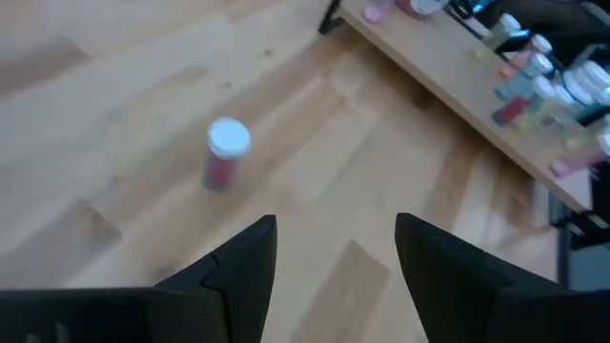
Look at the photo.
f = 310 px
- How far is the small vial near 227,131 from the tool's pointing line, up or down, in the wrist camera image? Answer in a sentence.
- In the wrist camera image, the vertical offset of the small vial near 227,131 from the gripper's pointing line is 1.3cm up.
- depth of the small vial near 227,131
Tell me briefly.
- The camera depth at the small vial near 227,131 is 20.2cm.
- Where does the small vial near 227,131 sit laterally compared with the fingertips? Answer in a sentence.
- For the fingers to line up with the small vial near 227,131, the hand should shift 6.3cm to the left.
